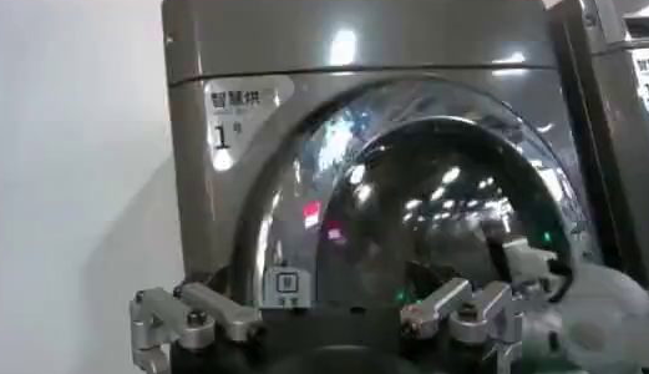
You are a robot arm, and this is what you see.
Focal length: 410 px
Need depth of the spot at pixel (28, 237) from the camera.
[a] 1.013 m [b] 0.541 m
[a]
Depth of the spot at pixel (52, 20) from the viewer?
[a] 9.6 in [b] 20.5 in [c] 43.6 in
[c]
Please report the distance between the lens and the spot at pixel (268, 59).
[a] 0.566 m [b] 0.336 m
[a]
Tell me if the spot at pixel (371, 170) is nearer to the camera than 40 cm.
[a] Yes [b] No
[b]
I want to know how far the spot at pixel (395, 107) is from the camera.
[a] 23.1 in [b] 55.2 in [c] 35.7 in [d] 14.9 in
[a]
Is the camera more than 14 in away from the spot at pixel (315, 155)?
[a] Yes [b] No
[a]
